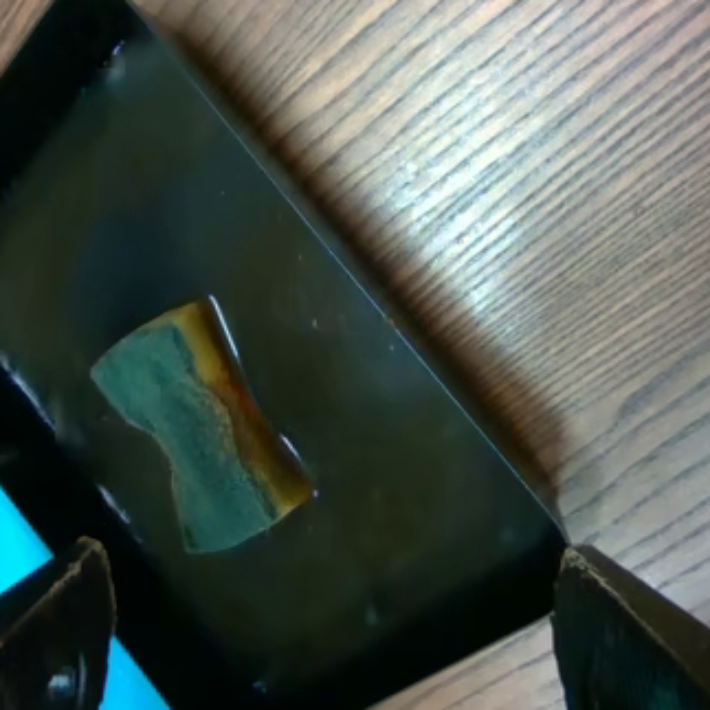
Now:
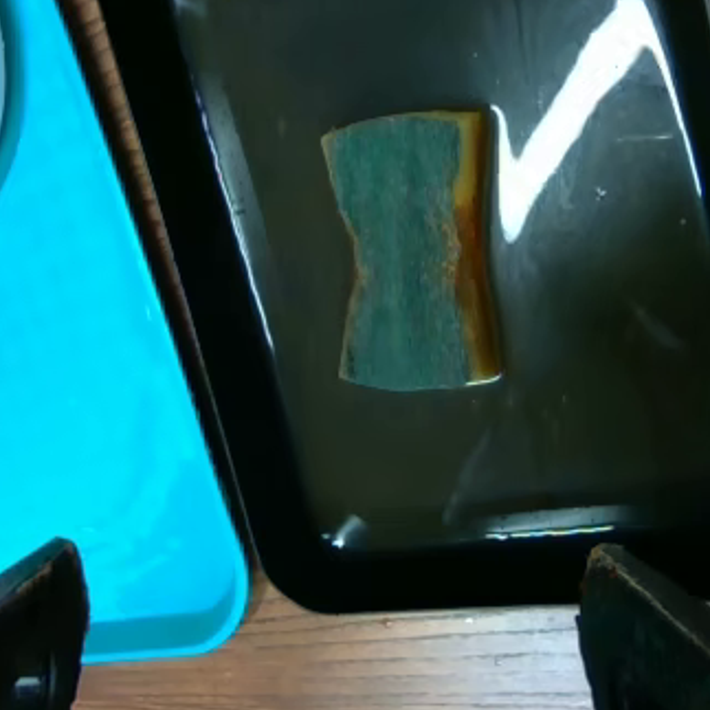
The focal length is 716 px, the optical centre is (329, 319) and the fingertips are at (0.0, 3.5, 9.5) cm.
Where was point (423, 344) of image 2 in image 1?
[229, 501]
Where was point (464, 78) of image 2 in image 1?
[183, 277]
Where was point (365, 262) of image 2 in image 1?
[167, 451]
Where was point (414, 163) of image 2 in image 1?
[155, 366]
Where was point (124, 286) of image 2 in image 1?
[14, 538]
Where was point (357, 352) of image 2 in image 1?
[191, 527]
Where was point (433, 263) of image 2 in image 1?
[210, 433]
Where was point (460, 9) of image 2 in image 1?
[157, 227]
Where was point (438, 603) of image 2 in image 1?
[371, 701]
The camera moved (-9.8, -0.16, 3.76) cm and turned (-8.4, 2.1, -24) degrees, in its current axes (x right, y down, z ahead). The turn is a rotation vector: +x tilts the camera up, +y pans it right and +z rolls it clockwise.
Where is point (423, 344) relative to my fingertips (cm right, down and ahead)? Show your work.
Same point in image 1: (229, 501)
Lens distortion: small
Corrected for the turn = (229, 501) rotated by (8.4, -2.1, 24) degrees = (162, 336)
Parallax in x = 162 − 423 = -261 px
Pixels from centre = 162 − 329 = -167 px
Depth = (focal length × move right − pixels from centre × move ahead) / parallax = (716 × (-9.8) − (-167) × 3.76) / (-261) = (-7016.8 − (-627.92)) / (-261) = -6388.88 / (-261) = 24.5 cm
Right of the camera = (x − centre x) × depth / focal length = (423 − 329) × 24.5 / 716 = 3.2 cm
Down from the camera = (y − centre y) × depth / focal length = (344 − 319) × 24.5 / 716 = 0.9 cm
Offset = (right, down, depth) − fingertips = (3.2, 0.9, 24.5) − (0.0, 3.5, 9.5) = (3.2, -2.6, 15.0) cm
Between the fingers? no
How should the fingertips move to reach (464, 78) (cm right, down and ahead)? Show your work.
Same point in image 1: (183, 277)
Lens distortion: small
Corrected for the turn = (183, 277) rotated by (8.4, -2.1, 24) degrees = (205, 109)
Parallax in x = 205 − 464 = -259 px
Pixels from centre = 205 − 329 = -124 px
Depth = (focal length × move right − pixels from centre × move ahead) / parallax = (716 × (-9.8) − (-124) × 3.76) / (-259) = (-7016.8 − (-466.24)) / (-259) = -6550.56 / (-259) = 25.3 cm
Right of the camera = (x − centre x) × depth / focal length = (464 − 329) × 25.3 / 716 = 4.8 cm
Down from the camera = (y − centre y) × depth / focal length = (78 − 319) × 25.3 / 716 = -8.5 cm
Offset = (right, down, depth) − fingertips = (4.8, -8.5, 25.3) − (0.0, 3.5, 9.5) = (4.8, -12.0, 15.8) cm
Between the fingers? no
